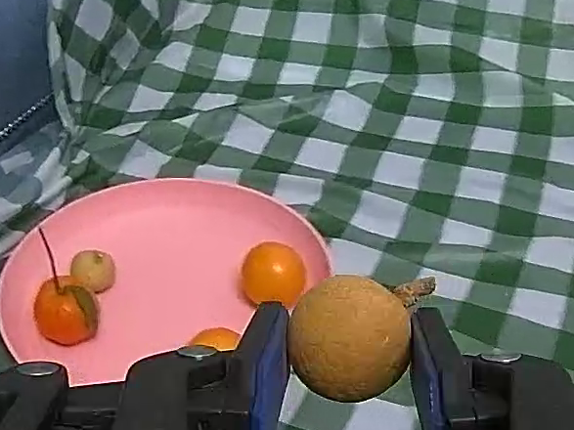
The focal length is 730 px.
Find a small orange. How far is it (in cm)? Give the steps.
Position in the image: (274, 271)
Edge pixels: (242, 270), (305, 278)
Size in pixels = √((305 - 242)² + (278 - 270)²) = 64 px
Actual size ≈ 3.7 cm
Distance from the camera = focal length · actual size / size in pixels = 730 · 3.7 / 64 = 42.2 cm
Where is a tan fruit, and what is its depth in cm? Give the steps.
Position in the image: (345, 323)
Edge pixels: (356, 401), (362, 276)
Size in pixels = √((362 - 356)² + (401 - 276)²) = 125 px
Actual size ≈ 2.4 cm
Distance from the camera = focal length · actual size / size in pixels = 730 · 2.4 / 125 = 14.0 cm
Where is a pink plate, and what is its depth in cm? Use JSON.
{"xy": [176, 236], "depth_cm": 46.2}
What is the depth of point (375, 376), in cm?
12.9
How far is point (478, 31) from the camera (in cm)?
64.4
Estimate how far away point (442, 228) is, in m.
0.493
